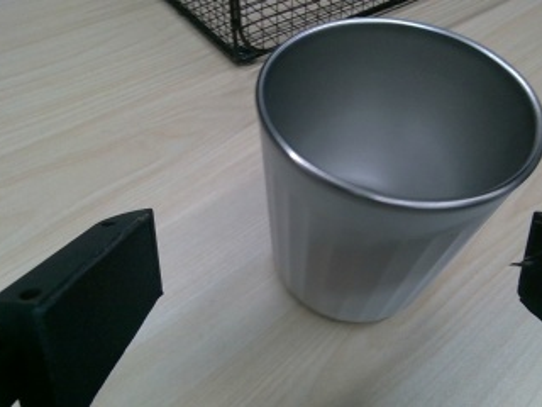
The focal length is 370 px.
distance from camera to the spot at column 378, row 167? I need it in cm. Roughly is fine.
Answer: 18
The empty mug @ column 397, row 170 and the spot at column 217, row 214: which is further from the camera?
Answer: spot at column 217, row 214
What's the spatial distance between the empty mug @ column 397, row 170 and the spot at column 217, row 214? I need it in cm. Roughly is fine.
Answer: 10
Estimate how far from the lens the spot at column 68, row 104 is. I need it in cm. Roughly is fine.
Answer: 26
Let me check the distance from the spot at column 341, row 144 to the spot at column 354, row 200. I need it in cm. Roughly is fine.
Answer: 9
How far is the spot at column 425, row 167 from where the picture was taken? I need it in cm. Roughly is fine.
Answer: 16
